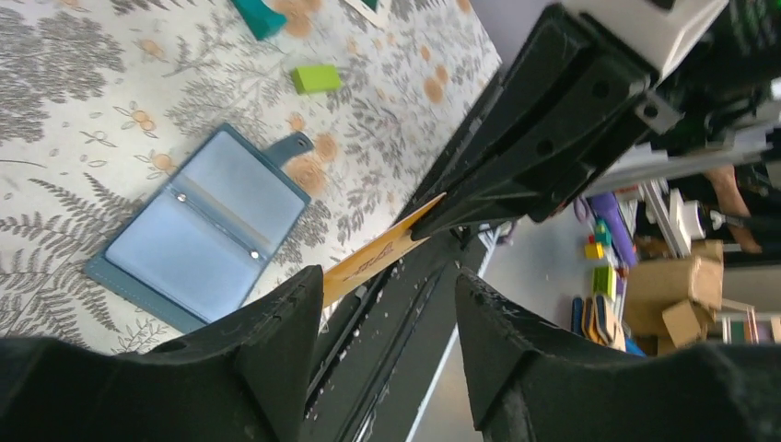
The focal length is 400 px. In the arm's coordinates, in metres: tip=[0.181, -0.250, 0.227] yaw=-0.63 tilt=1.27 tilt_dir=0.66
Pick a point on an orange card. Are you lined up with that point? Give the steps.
Orange card: pixel (391, 244)
Going straight down, the gripper lands at: (206, 307)
Error right in the picture ≈ 0.037 m
Error up in the picture ≈ 0.024 m
Picture right, in the arm's axes = (cos(yaw), sin(yaw)) = (cos(-0.63), sin(-0.63)) = (0.808, -0.589)
Picture up, in the arm's axes = (-sin(yaw), cos(yaw)) = (0.589, 0.808)
Move = error right * picture right + error up * picture up = 0.037 * (0.808, -0.589) + 0.024 * (0.589, 0.808) = (0.044, -0.002) m
Goal = tip + move = (0.181, -0.250) + (0.044, -0.002) = (0.225, -0.252) m
Distance to move = sqrt(0.044^2 + (-0.002)^2) = 0.044 m
Lined up (within 0.02 m)? 0.044 >= 0.02, so no
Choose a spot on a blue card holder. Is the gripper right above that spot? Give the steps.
Blue card holder: pixel (182, 262)
Going straight down, the gripper lands at: (206, 307)
Error right in the picture ≈ -0.021 m
Error up in the picture ≈ 0.030 m
Picture right, in the arm's axes = (cos(yaw), sin(yaw)) = (cos(-0.63), sin(-0.63)) = (0.808, -0.589)
Picture up, in the arm's axes = (-sin(yaw), cos(yaw)) = (0.589, 0.808)
Move = error right * picture right + error up * picture up = -0.021 * (0.808, -0.589) + 0.030 * (0.589, 0.808) = (0.001, 0.037) m
Goal = tip + move = (0.181, -0.250) + (0.001, 0.037) = (0.182, -0.213) m
Distance to move = sqrt(0.001^2 + 0.037^2) = 0.037 m
Lined up (within 0.02 m)? 0.037 >= 0.02, so no
